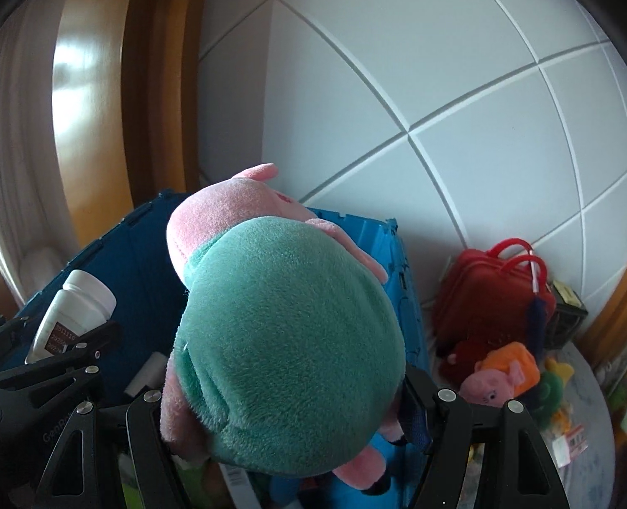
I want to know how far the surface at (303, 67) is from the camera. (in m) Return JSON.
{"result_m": 0.410}
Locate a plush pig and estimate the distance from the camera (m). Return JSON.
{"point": [280, 340], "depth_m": 0.068}
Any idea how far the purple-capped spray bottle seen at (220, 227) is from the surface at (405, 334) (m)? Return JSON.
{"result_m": null}
